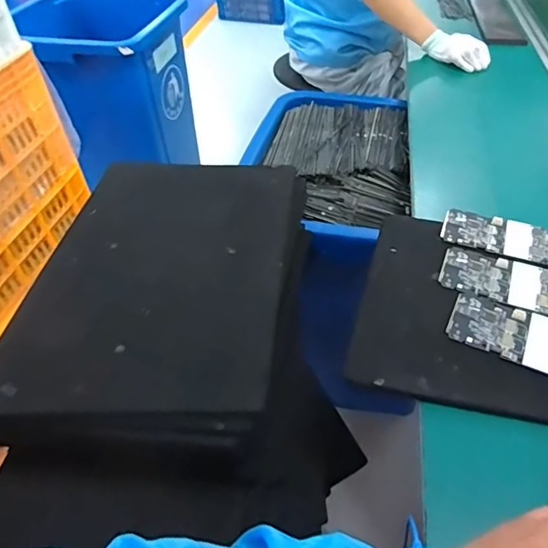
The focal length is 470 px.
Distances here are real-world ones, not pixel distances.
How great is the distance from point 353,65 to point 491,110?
0.554 metres

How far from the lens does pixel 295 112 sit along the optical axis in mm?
999

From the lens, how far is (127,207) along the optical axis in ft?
1.967

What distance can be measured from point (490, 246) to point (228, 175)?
344 millimetres

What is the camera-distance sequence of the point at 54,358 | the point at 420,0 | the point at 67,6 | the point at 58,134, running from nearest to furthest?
the point at 54,358 → the point at 58,134 → the point at 420,0 → the point at 67,6

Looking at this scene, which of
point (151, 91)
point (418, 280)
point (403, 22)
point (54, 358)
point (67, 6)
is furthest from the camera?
point (67, 6)

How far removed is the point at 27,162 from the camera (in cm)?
100.2

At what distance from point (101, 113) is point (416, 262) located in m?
1.301

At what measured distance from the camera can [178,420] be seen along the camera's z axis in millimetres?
434

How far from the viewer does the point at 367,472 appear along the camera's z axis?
81.4 centimetres

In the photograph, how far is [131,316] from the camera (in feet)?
1.615

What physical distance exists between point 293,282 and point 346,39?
933 mm

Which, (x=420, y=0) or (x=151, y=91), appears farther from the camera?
(x=151, y=91)

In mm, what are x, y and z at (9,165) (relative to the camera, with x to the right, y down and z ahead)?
(-480, -210, 960)

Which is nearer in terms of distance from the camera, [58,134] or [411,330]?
[411,330]

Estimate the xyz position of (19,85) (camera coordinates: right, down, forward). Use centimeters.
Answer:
(-46.1, -35.5, 93.0)

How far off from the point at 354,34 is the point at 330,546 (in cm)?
124.6

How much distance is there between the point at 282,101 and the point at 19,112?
497 millimetres

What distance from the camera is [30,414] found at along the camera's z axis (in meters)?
0.454

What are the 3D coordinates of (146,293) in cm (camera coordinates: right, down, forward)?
(-12.3, 1.5, 51.1)

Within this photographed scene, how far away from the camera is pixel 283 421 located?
23.14 inches

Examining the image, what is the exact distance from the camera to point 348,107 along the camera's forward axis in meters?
0.961

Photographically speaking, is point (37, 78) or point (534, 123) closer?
point (534, 123)
